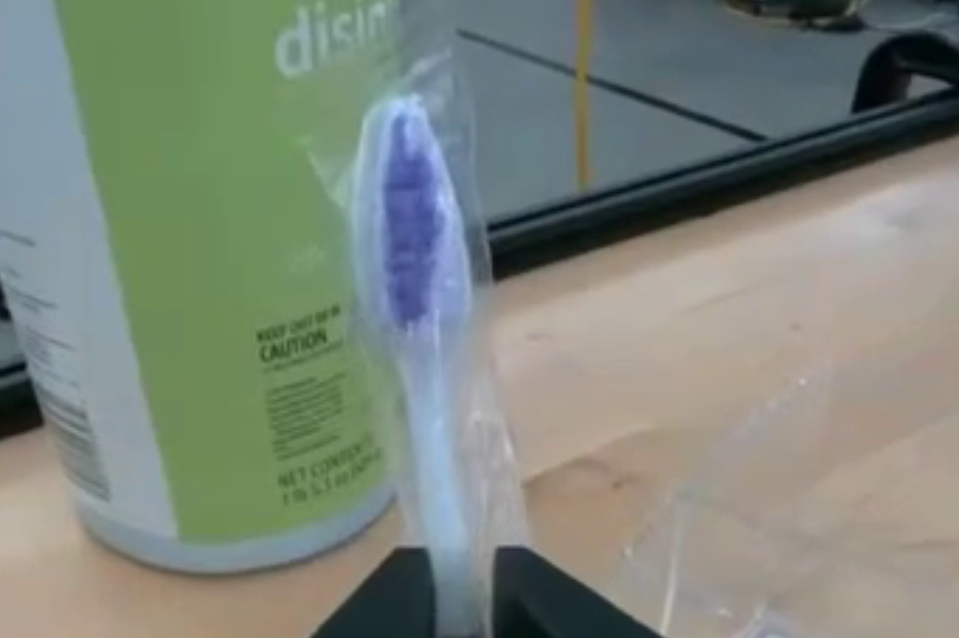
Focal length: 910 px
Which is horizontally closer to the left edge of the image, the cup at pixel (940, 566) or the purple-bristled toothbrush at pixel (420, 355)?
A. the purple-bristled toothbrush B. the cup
A
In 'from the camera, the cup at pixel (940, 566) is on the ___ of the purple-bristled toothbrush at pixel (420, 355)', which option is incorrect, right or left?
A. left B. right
A
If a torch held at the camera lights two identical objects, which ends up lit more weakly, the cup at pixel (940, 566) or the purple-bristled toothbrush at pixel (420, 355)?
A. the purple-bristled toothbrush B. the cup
B
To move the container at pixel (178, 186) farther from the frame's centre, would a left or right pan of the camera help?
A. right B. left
A
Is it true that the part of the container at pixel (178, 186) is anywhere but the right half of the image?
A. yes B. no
A
